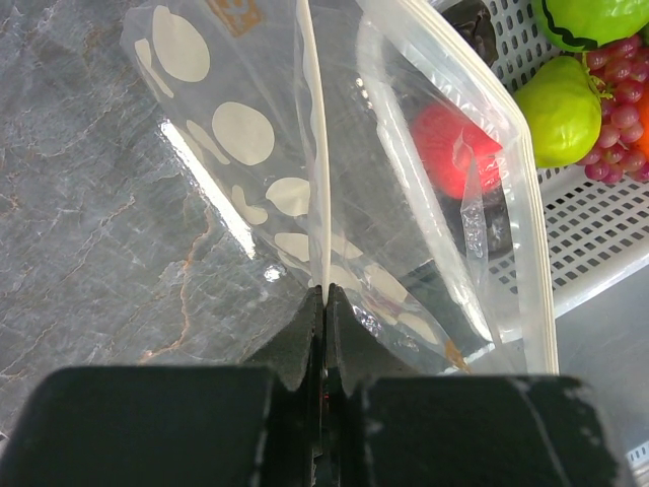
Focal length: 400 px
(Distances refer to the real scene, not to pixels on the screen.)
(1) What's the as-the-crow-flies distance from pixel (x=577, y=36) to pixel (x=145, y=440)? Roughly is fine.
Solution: 35 cm
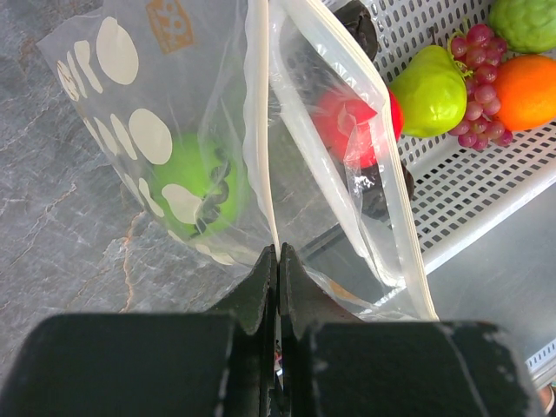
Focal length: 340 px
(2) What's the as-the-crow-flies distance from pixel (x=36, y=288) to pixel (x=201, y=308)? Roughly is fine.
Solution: 16 cm
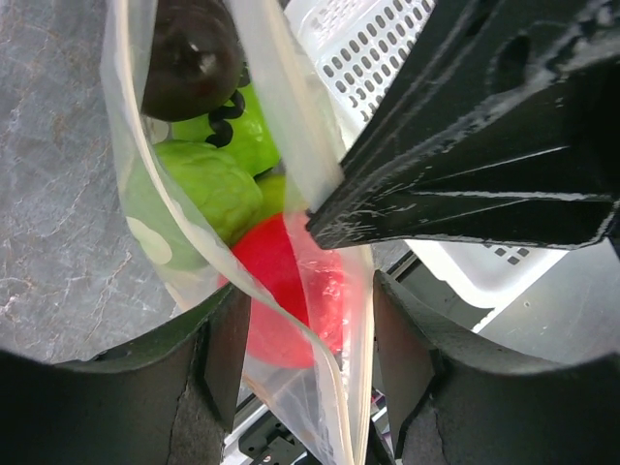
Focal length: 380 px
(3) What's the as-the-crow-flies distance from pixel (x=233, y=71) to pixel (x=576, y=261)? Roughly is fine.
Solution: 45 cm
